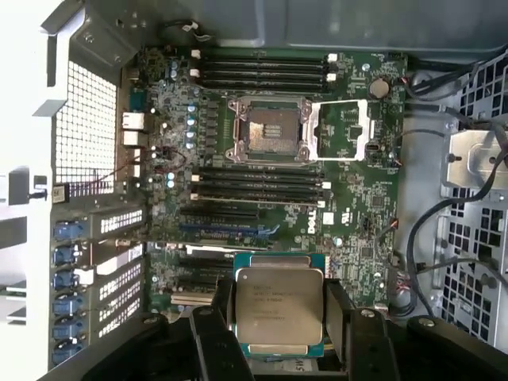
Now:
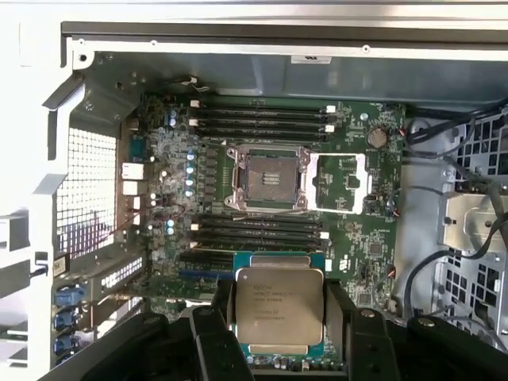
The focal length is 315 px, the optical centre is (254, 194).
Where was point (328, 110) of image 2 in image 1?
[329, 59]
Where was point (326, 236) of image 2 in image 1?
[328, 187]
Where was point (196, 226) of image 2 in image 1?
[197, 177]
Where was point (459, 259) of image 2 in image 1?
[462, 209]
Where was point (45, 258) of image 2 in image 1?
[44, 182]
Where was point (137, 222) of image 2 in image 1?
[137, 174]
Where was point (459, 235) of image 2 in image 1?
[463, 172]
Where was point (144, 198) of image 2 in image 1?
[145, 151]
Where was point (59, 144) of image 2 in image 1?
[59, 72]
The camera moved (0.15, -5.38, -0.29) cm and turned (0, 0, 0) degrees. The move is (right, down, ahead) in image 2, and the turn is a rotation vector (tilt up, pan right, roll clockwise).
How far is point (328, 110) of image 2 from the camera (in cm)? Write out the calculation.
Match in image 1: (329, 59)
Lens distortion: small
Without the rotation = (329, 59) rotated by (0, 0, 0) degrees = (329, 59)
Shift in y = 59 - 110 = -51 px
Pixels from centre = 59 - 194 = -135 px
Depth = (focal length * move down - pixels from centre * move ahead) / shift = (315 * (-5.38) - (-135) * (-0.29)) / (-51) = (-1694.7 - 39.15) / (-51) = -1733.85 / (-51) = 34.0 cm
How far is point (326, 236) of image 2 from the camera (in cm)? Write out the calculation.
Match in image 1: (328, 187)
Lens distortion: small
Without the rotation = (328, 187) rotated by (0, 0, 0) degrees = (328, 187)
Shift in y = 187 - 236 = -49 px
Pixels from centre = 187 - 194 = -7 px
Depth = (focal length * move down - pixels from centre * move ahead) / shift = (315 * (-5.38) - (-7) * (-0.29)) / (-49) = (-1694.7 - 2.03) / (-49) = -1696.73 / (-49) = 34.6 cm
